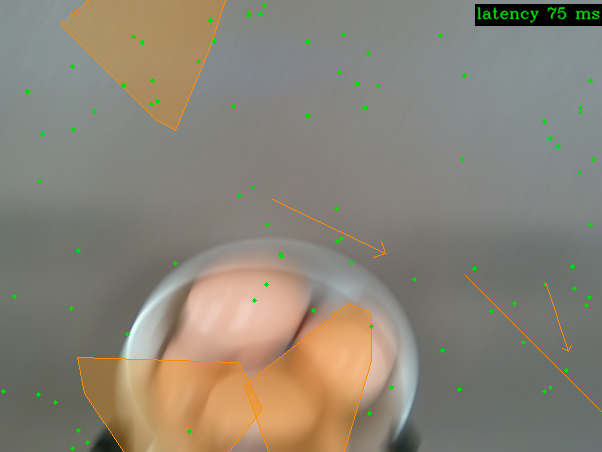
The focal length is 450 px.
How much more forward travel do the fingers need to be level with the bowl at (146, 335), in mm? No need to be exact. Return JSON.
{"value_mm": 26}
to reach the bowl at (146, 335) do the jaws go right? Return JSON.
{"value": false}
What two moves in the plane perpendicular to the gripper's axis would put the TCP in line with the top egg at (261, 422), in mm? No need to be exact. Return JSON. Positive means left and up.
{"left_mm": -1, "up_mm": 11}
